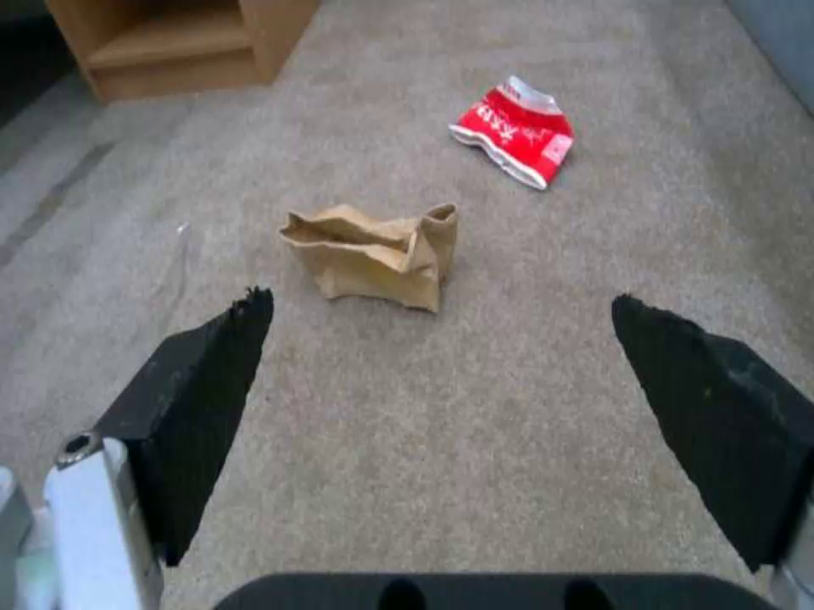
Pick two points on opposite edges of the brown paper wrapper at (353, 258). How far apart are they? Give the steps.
Real size: about 16.2 cm
Opposite edges: (298, 258), (453, 258)
Size in the image = 453 - 298 = 155 px
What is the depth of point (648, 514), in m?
0.29
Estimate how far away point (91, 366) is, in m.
0.46
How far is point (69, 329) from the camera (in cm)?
50.0
